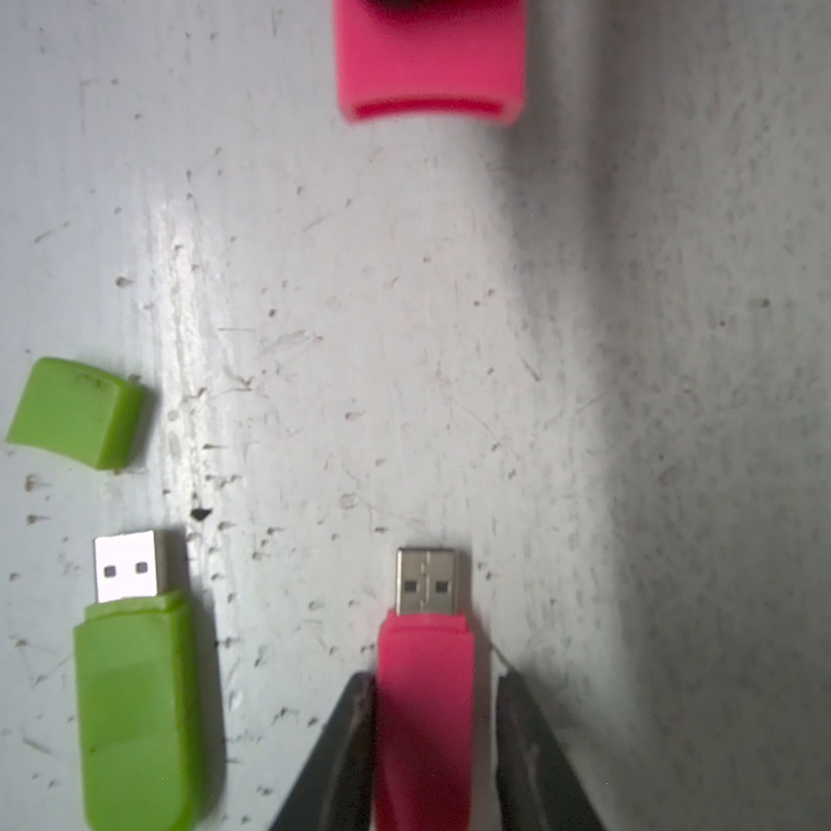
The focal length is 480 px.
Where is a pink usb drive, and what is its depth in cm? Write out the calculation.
Pixel: (425, 55)
Edges: (337, 62), (524, 62)
Size in the image = 524 - 337 = 187 px
Actual size ≈ 1.8 cm
Depth = focal length × actual size / size in the image = 480 × 1.8 / 187 = 4.6 cm
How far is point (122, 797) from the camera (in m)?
0.088
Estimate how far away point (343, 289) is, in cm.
10.3
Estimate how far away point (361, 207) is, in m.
0.104
